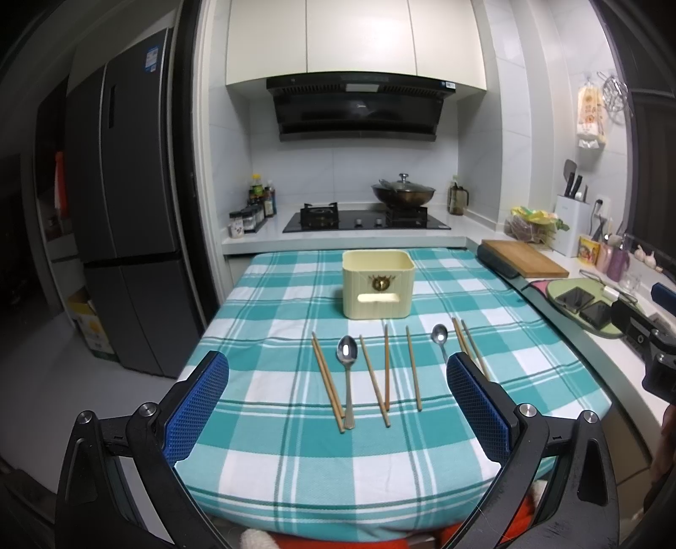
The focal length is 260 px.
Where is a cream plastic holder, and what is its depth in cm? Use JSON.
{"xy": [376, 277], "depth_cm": 54.6}
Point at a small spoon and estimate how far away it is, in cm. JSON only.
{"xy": [346, 351], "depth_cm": 47.5}
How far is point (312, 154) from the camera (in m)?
1.374
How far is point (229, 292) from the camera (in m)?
1.060
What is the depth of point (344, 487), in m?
0.247
